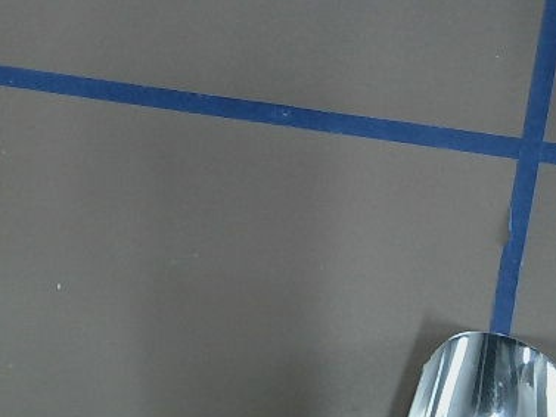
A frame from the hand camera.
Depth estimate for the surface at (x=487, y=352), please. Roughly is fine. 31 cm
Determine whether the surface at (x=8, y=333) is positioned farther from the camera than the surface at (x=488, y=397). (Y/N) Y
Distance between the surface at (x=351, y=143) and the surface at (x=487, y=352) please
Roughly is fine. 12 cm
Does the surface at (x=106, y=33) fall at a range of less than 80 cm from the camera? (Y/N) Y
please estimate depth for the surface at (x=369, y=117)
Roughly is fine. 33 cm
